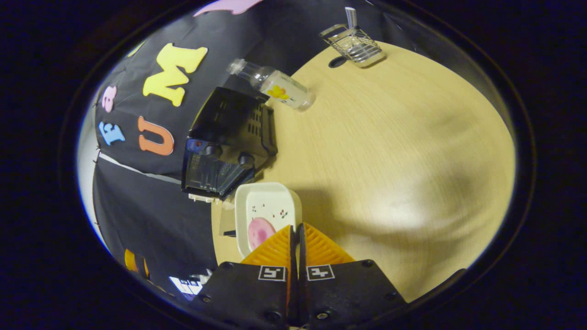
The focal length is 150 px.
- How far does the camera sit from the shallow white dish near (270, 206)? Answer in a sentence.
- The shallow white dish near (270, 206) sits about 19.6 centimeters away.
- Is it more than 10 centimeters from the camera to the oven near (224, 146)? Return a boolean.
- True
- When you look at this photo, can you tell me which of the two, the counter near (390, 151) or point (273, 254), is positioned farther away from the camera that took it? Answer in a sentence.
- It's the counter near (390, 151).
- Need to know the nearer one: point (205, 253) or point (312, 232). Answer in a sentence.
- Pretty sure it's point (312, 232).
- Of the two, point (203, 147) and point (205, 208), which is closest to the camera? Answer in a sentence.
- That's point (203, 147).
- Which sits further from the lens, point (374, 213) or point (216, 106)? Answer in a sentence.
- Point (216, 106) is the farther one.
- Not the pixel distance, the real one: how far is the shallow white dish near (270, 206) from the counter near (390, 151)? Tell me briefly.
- About 18.1 centimeters.
